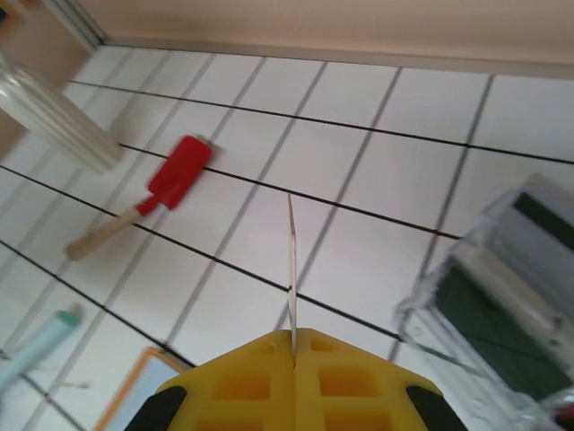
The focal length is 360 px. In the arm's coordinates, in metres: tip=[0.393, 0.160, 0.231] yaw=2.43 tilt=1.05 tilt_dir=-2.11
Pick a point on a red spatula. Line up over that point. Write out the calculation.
Red spatula: pixel (174, 179)
Where the gripper would land: (377, 408)
Gap right in the picture ≈ -0.210 m
Gap up in the picture ≈ 0.257 m
Picture right, in the arm's axes = (cos(yaw), sin(yaw)) = (cos(2.43), sin(2.43)) = (-0.757, 0.653)
Picture up, in the arm's axes = (-sin(yaw), cos(yaw)) = (-0.653, -0.757)
Move = gap right × picture right + gap up × picture up = -0.210 × (-0.757, 0.653) + 0.257 × (-0.653, -0.757) = (-0.009, -0.332) m
New position = tip + move = (0.393, 0.160) + (-0.009, -0.332) = (0.384, -0.172) m
Distance to move = √((-0.009)² + (-0.332)²) = 0.332 m
Lined up before the move (within 0.02 m)? 0.332 ≥ 0.02, so no
